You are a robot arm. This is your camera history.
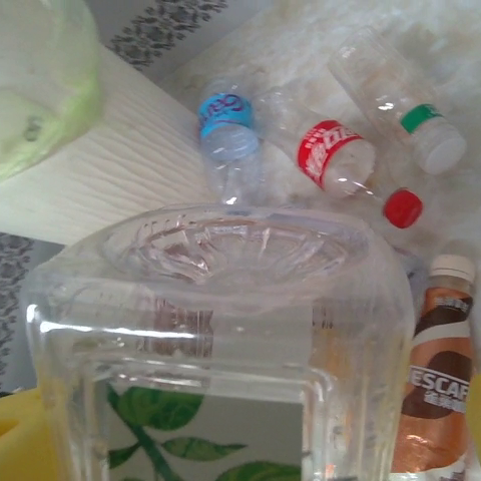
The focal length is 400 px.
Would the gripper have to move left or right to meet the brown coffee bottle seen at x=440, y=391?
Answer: right
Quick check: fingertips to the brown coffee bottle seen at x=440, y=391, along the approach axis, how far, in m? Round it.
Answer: 0.12 m
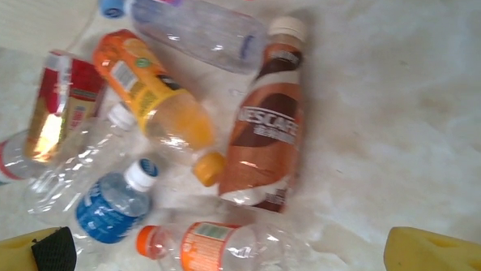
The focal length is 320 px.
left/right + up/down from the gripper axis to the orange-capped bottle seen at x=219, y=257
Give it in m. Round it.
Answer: left: 0.01 m, down: 0.13 m
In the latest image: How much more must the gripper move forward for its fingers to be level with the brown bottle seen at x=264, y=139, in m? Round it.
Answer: 0.14 m
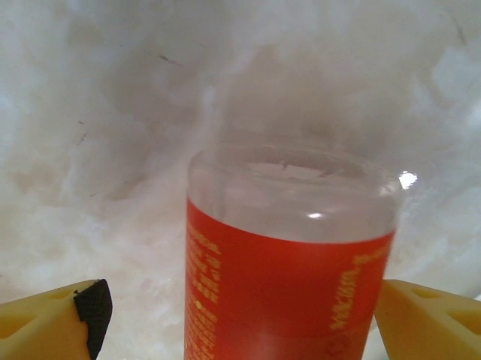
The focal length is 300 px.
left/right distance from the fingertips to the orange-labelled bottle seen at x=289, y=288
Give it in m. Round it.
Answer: right: 0.01 m
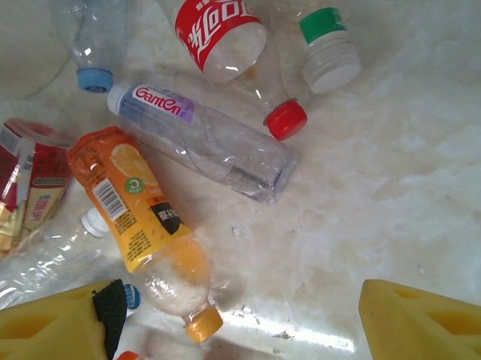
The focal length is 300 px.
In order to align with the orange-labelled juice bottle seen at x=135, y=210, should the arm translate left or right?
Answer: left
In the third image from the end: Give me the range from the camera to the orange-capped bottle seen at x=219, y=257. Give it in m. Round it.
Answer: 0.24 m
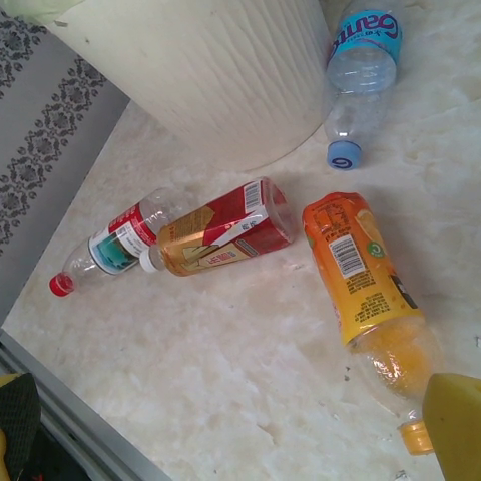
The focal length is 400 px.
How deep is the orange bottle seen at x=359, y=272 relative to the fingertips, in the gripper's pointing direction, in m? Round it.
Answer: 0.19 m
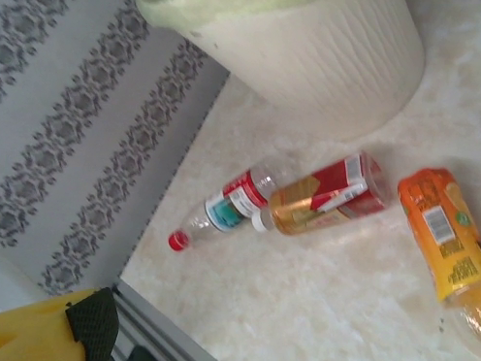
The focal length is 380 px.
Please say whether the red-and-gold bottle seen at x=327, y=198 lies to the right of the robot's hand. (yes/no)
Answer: yes
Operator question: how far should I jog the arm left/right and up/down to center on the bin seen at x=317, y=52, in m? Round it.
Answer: right: 0.02 m, up: 0.00 m
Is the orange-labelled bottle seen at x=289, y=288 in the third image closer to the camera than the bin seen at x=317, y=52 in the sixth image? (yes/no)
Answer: yes
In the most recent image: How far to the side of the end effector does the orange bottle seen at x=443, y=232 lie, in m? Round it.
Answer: right: 0.13 m
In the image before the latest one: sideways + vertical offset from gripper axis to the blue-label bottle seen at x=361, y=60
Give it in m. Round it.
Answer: right: 0.13 m, up: 0.07 m
